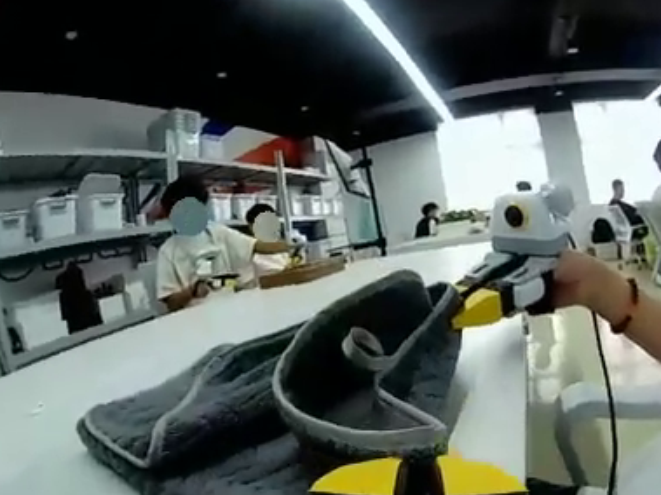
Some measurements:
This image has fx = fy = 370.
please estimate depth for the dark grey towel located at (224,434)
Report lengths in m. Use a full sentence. The distance from the camera to the dark grey towel located at (224,434) is 0.185 m.
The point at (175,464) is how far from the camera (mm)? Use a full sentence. The depth of the point at (175,464) is 172 mm.
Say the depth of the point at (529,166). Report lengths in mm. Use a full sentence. Measured from the camera, the point at (529,166) is 5106 mm away.
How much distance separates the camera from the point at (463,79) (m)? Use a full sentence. Relative to the camera, the point at (463,79) sits at a depth of 4.426 m.
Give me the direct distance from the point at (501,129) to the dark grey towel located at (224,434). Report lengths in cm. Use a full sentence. From the point at (501,129) to the dark grey towel located at (224,434) it is 613.8 cm.
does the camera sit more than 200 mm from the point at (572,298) yes
